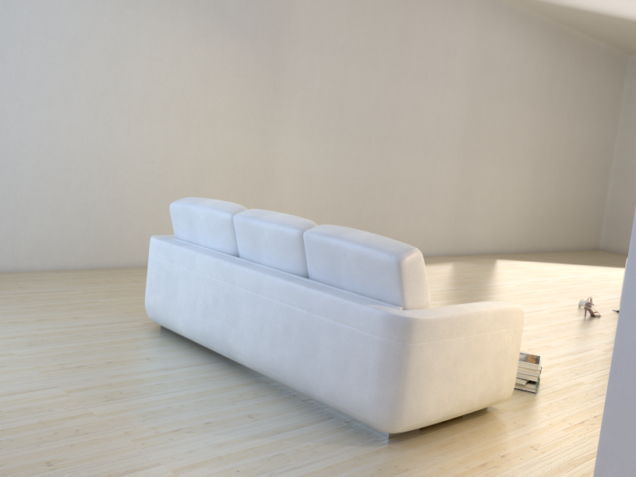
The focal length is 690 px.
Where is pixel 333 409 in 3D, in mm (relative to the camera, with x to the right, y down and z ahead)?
(72, 806, 3272)

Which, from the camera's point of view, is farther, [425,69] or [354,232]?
[425,69]

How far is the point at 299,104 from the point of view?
23.7ft

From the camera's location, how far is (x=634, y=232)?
214 cm

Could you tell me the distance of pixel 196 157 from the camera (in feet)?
21.2

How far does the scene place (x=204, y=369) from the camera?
3.67 m

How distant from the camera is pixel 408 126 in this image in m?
8.48

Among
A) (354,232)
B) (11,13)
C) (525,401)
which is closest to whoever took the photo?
(354,232)

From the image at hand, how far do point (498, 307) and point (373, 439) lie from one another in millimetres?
862

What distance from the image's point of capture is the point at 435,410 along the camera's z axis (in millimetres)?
3018

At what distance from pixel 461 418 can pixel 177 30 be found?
4335mm

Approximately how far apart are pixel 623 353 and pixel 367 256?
1194 mm

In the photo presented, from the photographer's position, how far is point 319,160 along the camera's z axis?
24.7ft

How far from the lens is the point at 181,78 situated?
6.23 m

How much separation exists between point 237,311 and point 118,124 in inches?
115

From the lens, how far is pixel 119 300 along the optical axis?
4961mm

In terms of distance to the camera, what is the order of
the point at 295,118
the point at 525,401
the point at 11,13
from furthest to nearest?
the point at 295,118 > the point at 11,13 > the point at 525,401

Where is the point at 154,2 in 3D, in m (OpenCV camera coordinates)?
(-1.40, -2.02, 5.93)

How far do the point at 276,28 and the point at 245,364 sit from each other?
4.24m

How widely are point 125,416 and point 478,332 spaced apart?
5.24 ft

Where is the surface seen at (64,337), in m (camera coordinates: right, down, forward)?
(-1.44, 0.56, 3.97)

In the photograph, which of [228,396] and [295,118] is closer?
[228,396]
